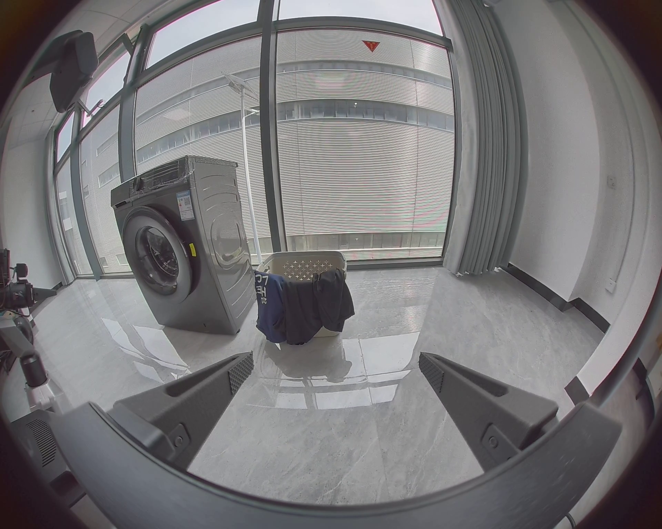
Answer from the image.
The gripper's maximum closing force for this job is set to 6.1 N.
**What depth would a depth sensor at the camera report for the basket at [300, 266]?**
36.8 inches

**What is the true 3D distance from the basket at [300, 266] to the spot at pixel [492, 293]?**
54.7 inches

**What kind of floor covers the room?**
Shiny grey tiles

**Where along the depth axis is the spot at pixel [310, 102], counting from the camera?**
39.7 inches

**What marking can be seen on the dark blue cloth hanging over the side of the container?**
It has white lettering or symbols on it.

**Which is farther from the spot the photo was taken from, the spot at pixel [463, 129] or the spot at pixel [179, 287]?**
The spot at pixel [463, 129]

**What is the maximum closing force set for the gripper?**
6.1 N

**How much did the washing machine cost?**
The photo can't tell us what the washing machine cost.

